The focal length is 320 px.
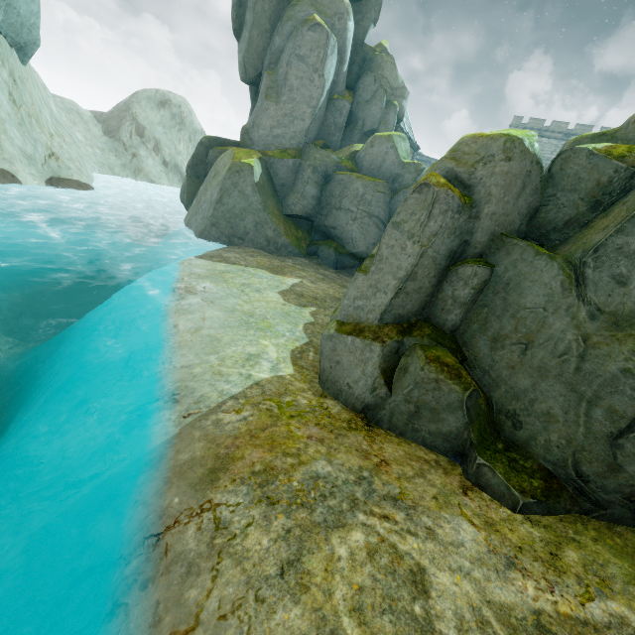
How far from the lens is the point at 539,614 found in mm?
3301

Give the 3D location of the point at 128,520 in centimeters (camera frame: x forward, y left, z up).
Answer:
(430, 256, -275)

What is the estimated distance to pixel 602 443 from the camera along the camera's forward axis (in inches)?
174

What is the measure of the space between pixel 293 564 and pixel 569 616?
2.95 metres

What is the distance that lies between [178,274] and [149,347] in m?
5.70

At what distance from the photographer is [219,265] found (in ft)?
48.8

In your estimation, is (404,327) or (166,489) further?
(404,327)

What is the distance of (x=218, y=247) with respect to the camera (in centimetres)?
2039

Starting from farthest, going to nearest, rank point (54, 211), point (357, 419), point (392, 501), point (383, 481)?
point (54, 211)
point (357, 419)
point (383, 481)
point (392, 501)

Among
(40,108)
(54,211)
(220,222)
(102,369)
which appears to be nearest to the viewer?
(102,369)

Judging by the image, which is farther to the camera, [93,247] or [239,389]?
[93,247]

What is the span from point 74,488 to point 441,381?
6051mm

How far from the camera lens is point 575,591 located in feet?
11.8

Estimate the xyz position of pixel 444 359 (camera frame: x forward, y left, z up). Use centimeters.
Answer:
(557, -222, -74)

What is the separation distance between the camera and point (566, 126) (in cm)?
4522

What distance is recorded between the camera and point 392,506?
4.25 m

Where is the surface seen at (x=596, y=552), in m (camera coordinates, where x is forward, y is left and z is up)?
(4.07, -3.58, -3.01)

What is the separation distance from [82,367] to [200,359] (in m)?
3.12

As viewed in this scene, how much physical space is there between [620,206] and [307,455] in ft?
20.6

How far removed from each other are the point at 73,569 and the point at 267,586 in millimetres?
2641

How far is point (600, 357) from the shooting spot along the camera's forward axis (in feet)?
14.9

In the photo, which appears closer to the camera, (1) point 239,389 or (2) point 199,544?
(2) point 199,544

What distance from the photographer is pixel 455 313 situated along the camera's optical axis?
615 cm
